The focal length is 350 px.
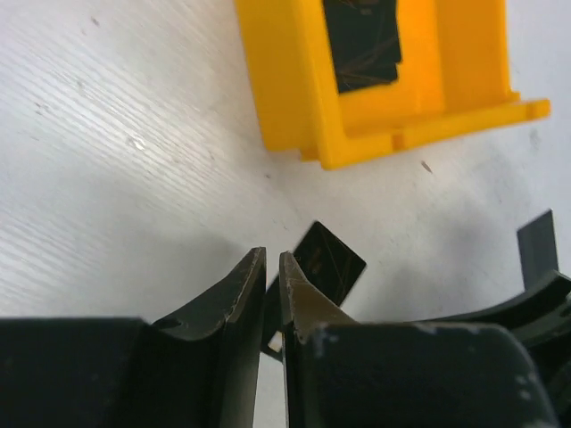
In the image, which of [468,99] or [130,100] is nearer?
[130,100]

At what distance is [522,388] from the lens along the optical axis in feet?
0.099

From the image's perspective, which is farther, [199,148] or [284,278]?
[199,148]

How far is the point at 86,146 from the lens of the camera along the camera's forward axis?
16.3 cm

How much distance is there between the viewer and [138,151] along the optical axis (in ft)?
0.565

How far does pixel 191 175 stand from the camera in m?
0.184

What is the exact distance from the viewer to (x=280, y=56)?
0.154 meters

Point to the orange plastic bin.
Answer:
(294, 80)

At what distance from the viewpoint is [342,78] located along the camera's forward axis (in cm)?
21.3

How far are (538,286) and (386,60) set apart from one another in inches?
6.53

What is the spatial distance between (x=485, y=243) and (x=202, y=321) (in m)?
0.285

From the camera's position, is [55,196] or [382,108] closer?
[55,196]

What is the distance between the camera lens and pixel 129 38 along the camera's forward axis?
0.165 meters

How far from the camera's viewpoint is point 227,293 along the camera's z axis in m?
0.095

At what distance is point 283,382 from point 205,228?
0.112m

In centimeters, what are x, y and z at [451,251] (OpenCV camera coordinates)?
(13.1, 2.6, 27.4)

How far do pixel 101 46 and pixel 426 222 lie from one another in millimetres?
229

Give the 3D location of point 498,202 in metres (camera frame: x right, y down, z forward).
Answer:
(0.180, -0.013, 0.292)
